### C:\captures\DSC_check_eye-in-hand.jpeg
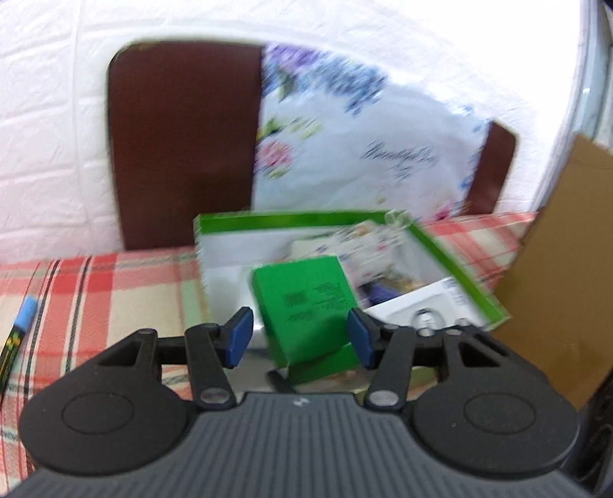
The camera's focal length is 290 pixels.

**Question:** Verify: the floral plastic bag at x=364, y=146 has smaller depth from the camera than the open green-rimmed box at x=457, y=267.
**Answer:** no

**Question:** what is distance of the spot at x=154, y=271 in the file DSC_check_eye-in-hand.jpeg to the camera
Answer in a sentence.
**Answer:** From the lens, the spot at x=154, y=271 in the file DSC_check_eye-in-hand.jpeg is about 11.7 inches away.

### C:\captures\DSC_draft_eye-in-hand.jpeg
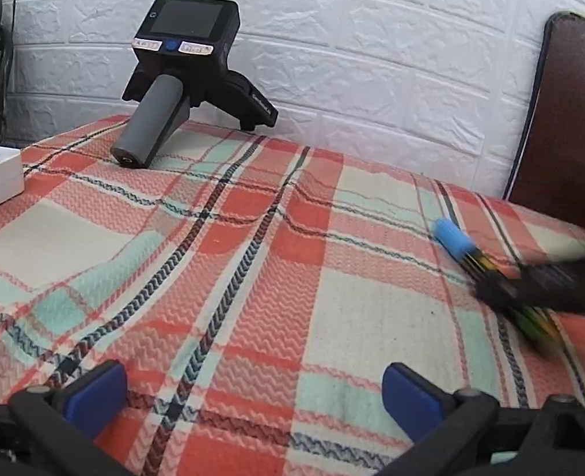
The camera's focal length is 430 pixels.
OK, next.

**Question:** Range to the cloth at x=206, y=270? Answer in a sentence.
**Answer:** The cloth at x=206, y=270 is at a depth of 8.5 inches.

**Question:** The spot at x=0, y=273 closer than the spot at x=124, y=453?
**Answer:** no

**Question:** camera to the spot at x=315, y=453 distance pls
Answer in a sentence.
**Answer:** Measured from the camera, the spot at x=315, y=453 is 5.2 inches away.

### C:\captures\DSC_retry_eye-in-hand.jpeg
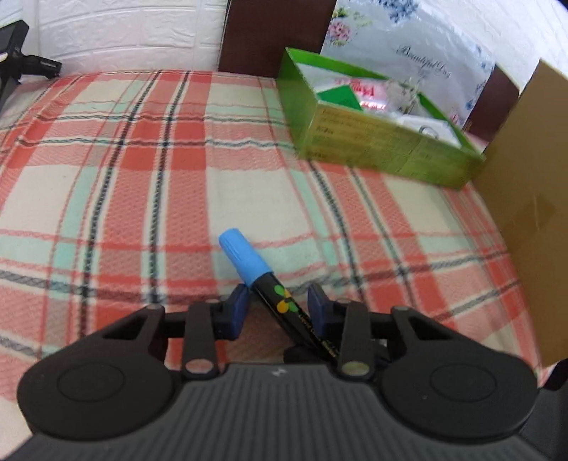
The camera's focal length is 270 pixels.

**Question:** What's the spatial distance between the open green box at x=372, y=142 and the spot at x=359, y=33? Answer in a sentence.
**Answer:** In the real scene, the open green box at x=372, y=142 and the spot at x=359, y=33 are separated by 11.1 inches, point to point.

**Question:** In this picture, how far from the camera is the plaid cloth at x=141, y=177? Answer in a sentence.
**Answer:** The estimated depth of the plaid cloth at x=141, y=177 from the camera is 8.0 inches.

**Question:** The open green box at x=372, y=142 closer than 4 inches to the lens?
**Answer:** no

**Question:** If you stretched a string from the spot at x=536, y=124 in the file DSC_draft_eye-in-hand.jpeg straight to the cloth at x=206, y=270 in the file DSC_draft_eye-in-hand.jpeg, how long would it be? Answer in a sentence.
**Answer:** Between the spot at x=536, y=124 in the file DSC_draft_eye-in-hand.jpeg and the cloth at x=206, y=270 in the file DSC_draft_eye-in-hand.jpeg, the distance is 16.6 inches.

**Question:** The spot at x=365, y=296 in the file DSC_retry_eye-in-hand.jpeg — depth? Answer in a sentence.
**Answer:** The spot at x=365, y=296 in the file DSC_retry_eye-in-hand.jpeg appears at a camera distance of 7.2 inches.

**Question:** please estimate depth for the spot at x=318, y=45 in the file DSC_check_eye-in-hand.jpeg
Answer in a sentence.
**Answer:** Looking through the camera, the spot at x=318, y=45 in the file DSC_check_eye-in-hand.jpeg is about 11.2 inches away.

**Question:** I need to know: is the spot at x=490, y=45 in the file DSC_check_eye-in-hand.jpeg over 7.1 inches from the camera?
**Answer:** yes

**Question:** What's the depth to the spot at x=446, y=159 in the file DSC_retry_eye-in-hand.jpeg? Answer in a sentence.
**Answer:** From the look of it, the spot at x=446, y=159 in the file DSC_retry_eye-in-hand.jpeg is 11.0 inches from the camera.

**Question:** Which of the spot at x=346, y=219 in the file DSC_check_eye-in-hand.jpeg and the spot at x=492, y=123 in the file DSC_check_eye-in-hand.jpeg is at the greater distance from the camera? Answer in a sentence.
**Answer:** Of the spot at x=346, y=219 in the file DSC_check_eye-in-hand.jpeg and the spot at x=492, y=123 in the file DSC_check_eye-in-hand.jpeg, the one farther from the camera is the spot at x=492, y=123 in the file DSC_check_eye-in-hand.jpeg.

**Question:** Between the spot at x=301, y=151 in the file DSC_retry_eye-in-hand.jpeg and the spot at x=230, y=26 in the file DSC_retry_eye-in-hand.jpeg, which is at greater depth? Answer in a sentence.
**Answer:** Comparing the spot at x=230, y=26 in the file DSC_retry_eye-in-hand.jpeg and the spot at x=301, y=151 in the file DSC_retry_eye-in-hand.jpeg, the more distant object is the spot at x=230, y=26 in the file DSC_retry_eye-in-hand.jpeg.

